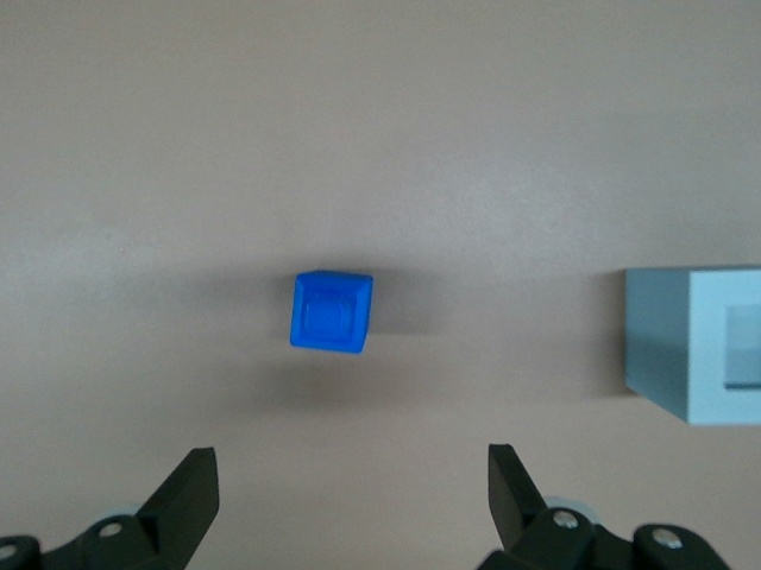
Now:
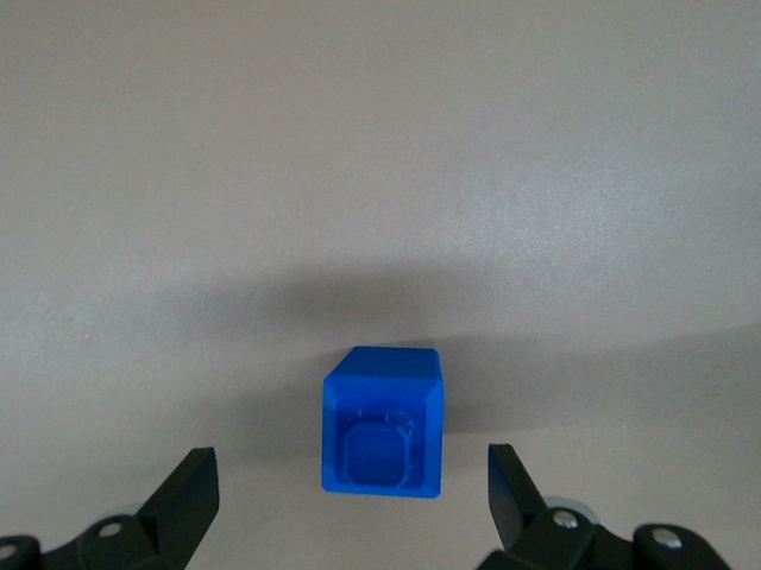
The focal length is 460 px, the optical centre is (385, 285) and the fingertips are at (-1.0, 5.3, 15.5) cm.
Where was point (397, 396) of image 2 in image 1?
[340, 288]
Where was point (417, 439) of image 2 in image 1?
[350, 314]
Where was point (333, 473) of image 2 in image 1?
[298, 332]
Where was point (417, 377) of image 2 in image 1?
[354, 280]
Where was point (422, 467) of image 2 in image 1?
[352, 331]
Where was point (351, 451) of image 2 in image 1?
[309, 317]
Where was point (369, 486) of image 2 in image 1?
[320, 342]
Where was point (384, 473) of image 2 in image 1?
[329, 332]
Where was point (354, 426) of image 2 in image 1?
[313, 300]
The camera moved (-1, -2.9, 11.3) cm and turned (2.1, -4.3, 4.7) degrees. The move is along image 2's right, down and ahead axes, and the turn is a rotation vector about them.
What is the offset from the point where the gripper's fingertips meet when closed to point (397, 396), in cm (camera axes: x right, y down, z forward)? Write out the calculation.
In image 1: (340, 288)
Lens distortion: small
With the camera's turn undone = (340, 288) rotated by (-2.1, 4.3, -4.7) degrees = (376, 307)
Disparity in y = 307 - 396 = -89 px
Pixels from centre = 307 - 285 = 22 px
Depth = (focal length · move down - pixels from centre · move ahead) / disparity = (460 · (-2.9) - 22 · 11.3) / (-89) = (-1334 - 248.6) / (-89) = -1582.6 / (-89) = 17.8 cm
Right of the camera = (x - centre x) · depth / focal length = (397 - 385) · 17.8 / 460 = 0.5 cm
Down from the camera = (y - centre y) · depth / focal length = (396 - 285) · 17.8 / 460 = 4.3 cm
From the fingertips = (right, down, depth) - fingertips = (0.5, 4.3, 17.8) - (-1.0, 5.3, 15.5) = (1.5, -1.0, 2.3) cm
Between the fingers? no
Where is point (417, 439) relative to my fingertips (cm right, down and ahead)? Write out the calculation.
In image 1: (350, 314)
Lens distortion: small
With the camera's turn undone = (350, 314) rotated by (-2.1, 4.3, -4.7) degrees = (388, 332)
Disparity in y = 332 - 439 = -107 px
Pixels from centre = 332 - 285 = 47 px
Depth = (focal length · move down - pixels from centre · move ahead) / disparity = (460 · (-2.9) - 47 · 11.3) / (-107) = (-1334 - 531.1) / (-107) = -1865.1 / (-107) = 17.4 cm
Right of the camera = (x - centre x) · depth / focal length = (417 - 385) · 17.4 / 460 = 1.2 cm
Down from the camera = (y - centre y) · depth / focal length = (439 - 285) · 17.4 / 460 = 5.8 cm
From the fingertips = (right, down, depth) - fingertips = (1.2, 5.8, 17.4) - (-1.0, 5.3, 15.5) = (2.2, 0.5, 1.9) cm
Between the fingers? no
